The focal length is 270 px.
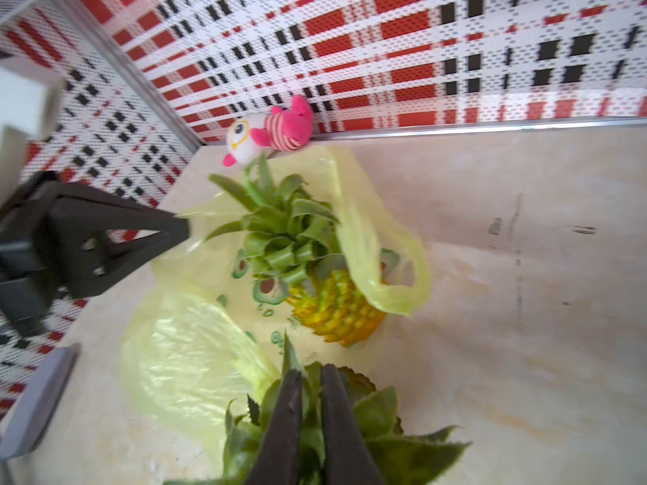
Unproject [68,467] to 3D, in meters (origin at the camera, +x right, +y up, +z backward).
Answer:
(-0.381, -0.312, -0.387)

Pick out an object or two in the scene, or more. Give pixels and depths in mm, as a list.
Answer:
- pink striped plush [270,130]: 521 mm

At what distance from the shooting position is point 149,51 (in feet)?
1.899

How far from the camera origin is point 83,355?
50.2 cm

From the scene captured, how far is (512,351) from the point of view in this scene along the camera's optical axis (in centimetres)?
26.7

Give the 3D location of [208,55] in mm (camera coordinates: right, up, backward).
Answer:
(-238, 358, -540)

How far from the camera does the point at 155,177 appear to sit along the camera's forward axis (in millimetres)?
740

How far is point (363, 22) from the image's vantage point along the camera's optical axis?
397mm

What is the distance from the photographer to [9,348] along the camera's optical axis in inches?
21.30

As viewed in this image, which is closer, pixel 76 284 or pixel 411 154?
pixel 76 284

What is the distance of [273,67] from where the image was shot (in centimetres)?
51.3

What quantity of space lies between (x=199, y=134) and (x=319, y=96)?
446 mm

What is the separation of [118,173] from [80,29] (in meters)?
0.286

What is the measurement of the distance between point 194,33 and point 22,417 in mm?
701

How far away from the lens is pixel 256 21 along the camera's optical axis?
1.469 feet

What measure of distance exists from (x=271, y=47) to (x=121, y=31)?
36.8 centimetres

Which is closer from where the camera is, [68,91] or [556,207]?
[556,207]

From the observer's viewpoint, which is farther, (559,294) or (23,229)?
(559,294)
